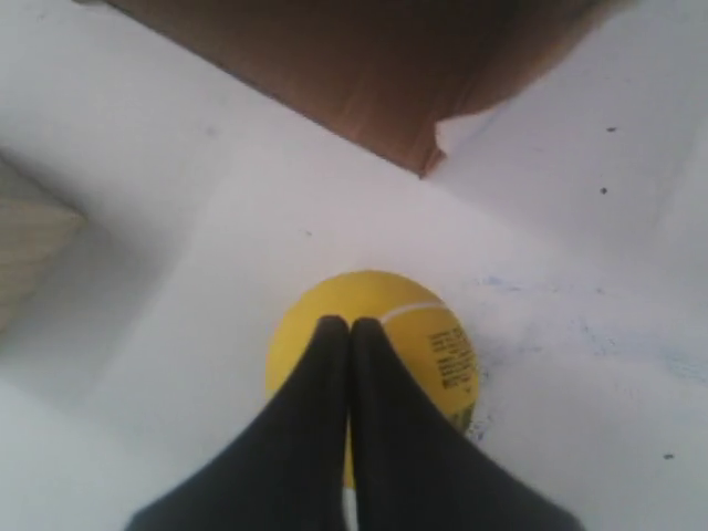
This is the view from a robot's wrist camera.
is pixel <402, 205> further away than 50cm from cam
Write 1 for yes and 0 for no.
0
